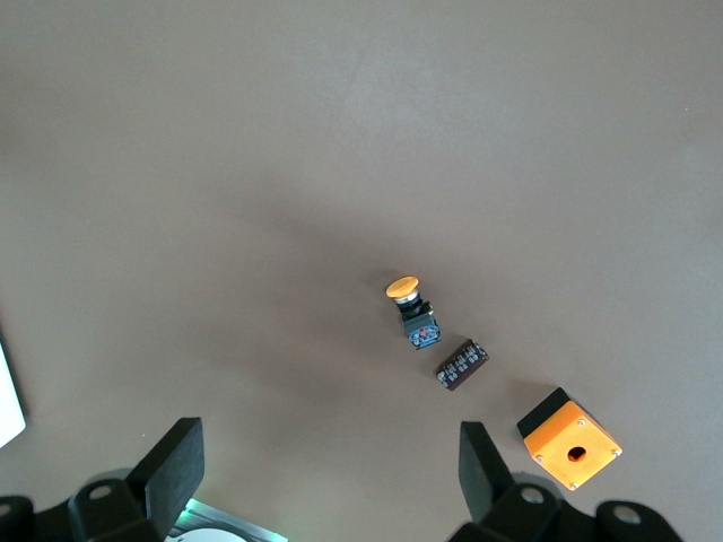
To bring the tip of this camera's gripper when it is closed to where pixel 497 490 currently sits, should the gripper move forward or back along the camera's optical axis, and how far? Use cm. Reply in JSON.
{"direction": "back", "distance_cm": 5.1}

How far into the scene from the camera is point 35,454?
607 millimetres

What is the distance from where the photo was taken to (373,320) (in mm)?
531

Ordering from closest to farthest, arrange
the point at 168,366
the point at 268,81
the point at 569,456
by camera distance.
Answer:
1. the point at 268,81
2. the point at 569,456
3. the point at 168,366

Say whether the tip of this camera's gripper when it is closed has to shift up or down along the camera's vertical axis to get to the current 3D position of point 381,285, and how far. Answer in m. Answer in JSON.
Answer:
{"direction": "up", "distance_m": 0.045}

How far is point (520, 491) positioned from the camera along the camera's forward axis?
0.106 m

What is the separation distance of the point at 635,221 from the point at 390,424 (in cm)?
38.1

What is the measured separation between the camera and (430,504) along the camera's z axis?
60.2 cm

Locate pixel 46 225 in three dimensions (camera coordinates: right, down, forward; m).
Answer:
(-0.379, -0.057, 0.516)

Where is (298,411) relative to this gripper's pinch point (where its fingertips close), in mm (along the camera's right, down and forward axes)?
(-75, 122, 407)

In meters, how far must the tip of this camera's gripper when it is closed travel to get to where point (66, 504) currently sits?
0.084

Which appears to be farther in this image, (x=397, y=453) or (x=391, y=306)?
(x=397, y=453)

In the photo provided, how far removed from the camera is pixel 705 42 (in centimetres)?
43.6

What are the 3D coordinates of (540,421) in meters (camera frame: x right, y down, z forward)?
(0.214, 0.182, 0.529)

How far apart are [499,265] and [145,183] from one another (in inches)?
16.51

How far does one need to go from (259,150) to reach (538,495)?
1.484ft

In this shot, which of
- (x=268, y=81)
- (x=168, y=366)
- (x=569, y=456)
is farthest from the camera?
(x=168, y=366)

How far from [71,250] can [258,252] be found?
0.229 metres

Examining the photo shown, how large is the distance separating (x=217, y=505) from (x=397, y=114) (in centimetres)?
57.7

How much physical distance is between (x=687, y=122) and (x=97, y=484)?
577 millimetres

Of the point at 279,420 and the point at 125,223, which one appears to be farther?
the point at 279,420

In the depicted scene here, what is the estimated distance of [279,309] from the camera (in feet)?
1.750

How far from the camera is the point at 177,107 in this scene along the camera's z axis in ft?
1.556

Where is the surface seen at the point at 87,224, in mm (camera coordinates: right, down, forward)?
(-328, -58, 514)

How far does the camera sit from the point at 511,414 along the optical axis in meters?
0.559

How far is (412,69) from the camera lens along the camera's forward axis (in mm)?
454
